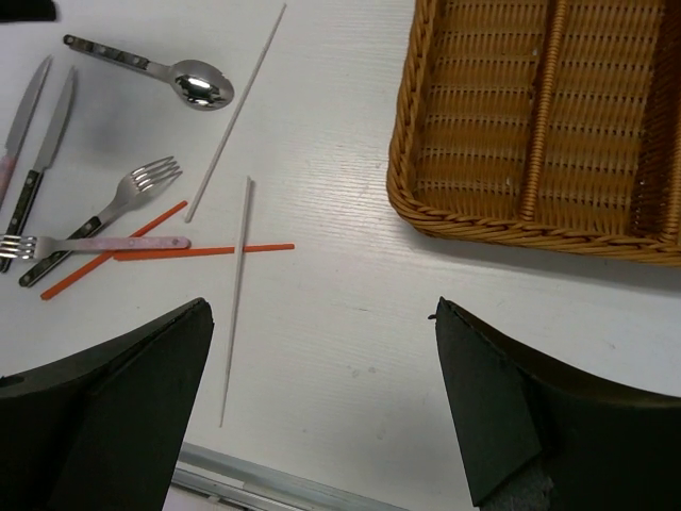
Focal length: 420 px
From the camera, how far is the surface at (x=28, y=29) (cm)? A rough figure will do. 46 cm
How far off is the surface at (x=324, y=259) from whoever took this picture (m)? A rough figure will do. 0.38 m
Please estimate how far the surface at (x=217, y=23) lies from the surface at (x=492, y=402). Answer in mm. 450 mm
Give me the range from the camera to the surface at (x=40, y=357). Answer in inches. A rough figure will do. 17 in
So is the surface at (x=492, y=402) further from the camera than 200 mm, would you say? no
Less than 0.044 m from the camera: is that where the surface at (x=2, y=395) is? no
